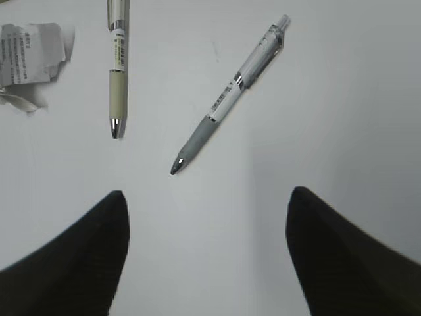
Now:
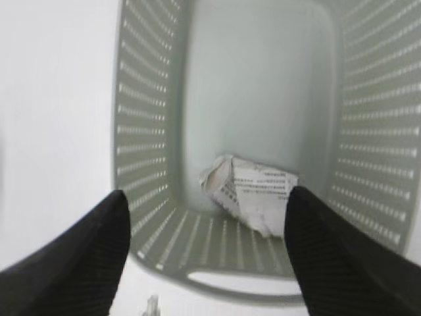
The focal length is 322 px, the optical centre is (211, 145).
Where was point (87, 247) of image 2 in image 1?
on the gripper
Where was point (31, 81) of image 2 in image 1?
out of view
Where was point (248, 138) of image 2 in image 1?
out of view
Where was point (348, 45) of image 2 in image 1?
out of view
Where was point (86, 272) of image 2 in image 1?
on the gripper
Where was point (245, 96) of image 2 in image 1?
out of view
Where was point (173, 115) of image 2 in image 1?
out of view
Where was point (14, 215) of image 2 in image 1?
out of view
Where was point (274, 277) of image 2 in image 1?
out of view
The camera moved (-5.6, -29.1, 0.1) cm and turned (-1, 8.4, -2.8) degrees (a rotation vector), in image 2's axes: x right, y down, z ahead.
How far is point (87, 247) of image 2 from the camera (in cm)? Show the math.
In image 1: it moves with the camera, so can't triangulate
Depth ≈ 8.3 cm
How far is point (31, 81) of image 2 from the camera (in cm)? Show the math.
In image 1: out of view, so can't triangulate
Depth ≈ 24.4 cm
